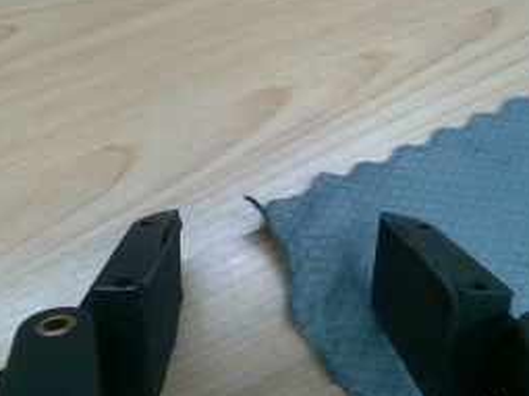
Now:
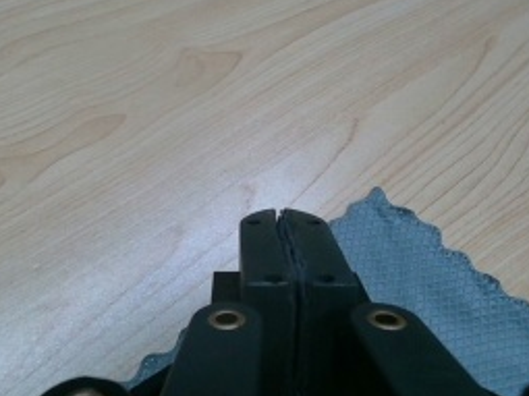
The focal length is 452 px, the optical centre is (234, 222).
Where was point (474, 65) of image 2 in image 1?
out of view
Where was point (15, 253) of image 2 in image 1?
[333, 10]
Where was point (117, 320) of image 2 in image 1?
[440, 76]
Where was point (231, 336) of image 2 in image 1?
on the gripper
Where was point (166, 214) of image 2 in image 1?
out of view
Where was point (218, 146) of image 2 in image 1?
out of view
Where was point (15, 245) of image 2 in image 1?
[332, 4]
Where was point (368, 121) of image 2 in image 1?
out of view
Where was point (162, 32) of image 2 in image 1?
out of view
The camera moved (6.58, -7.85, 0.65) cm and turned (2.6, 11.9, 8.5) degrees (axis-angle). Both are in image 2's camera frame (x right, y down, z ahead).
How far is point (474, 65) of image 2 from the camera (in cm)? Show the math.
In image 1: out of view, so can't triangulate
Depth ≈ 23.7 cm
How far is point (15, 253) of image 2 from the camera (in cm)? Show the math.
In image 1: (333, 10)
Lens distortion: small
Without the rotation = (333, 10) rotated by (-2.6, -11.9, -8.5) degrees = (207, 33)
Disparity in y = 33 - 253 = -220 px
Pixels from centre = 33 - 222 = -189 px
Depth = (focal length * move down - pixels from centre * move ahead) / disparity = (452 * (-7.85) - (-189) * 0.65) / (-220) = (-3548.2 - (-122.85)) / (-220) = -3425.35 / (-220) = 15.6 cm
